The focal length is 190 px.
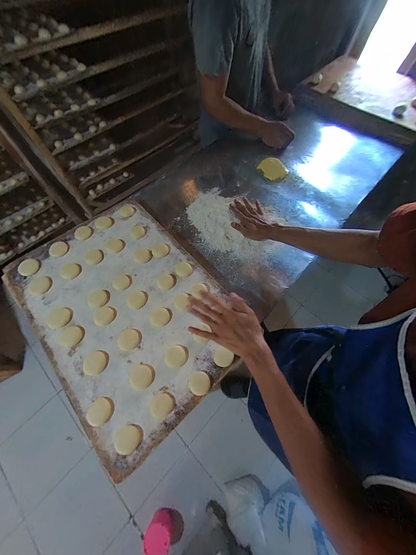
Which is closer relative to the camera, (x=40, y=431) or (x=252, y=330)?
(x=252, y=330)

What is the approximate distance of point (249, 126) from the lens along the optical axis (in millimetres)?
826

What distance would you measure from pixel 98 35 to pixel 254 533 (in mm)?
2920

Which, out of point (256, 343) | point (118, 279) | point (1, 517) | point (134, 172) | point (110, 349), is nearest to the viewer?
point (256, 343)

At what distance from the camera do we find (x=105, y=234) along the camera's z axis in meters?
0.582

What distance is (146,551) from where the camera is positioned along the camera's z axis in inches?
34.05

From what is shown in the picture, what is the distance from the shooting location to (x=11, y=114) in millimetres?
1005

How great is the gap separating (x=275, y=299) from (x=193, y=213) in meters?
0.399

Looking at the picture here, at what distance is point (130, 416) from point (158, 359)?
0.390 ft

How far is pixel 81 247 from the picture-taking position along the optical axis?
1.856 ft

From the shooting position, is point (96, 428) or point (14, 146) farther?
point (14, 146)

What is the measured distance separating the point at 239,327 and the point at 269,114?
134.8 centimetres

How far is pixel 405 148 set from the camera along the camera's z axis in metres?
0.855

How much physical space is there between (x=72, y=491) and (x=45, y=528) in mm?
143

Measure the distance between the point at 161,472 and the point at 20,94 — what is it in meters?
2.164

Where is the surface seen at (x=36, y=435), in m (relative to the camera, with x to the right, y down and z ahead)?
(-1.071, 0.985, 1.185)

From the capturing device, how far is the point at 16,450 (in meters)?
1.130

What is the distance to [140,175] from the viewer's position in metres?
1.770

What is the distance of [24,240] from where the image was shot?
57.92 inches

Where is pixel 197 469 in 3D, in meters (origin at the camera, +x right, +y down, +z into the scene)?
(-0.059, 1.092, 1.080)

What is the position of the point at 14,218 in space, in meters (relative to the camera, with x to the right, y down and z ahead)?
(-1.304, -0.395, 1.278)

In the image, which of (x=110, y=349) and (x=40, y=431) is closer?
(x=110, y=349)

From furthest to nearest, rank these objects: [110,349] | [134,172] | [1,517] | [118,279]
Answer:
[134,172], [1,517], [118,279], [110,349]
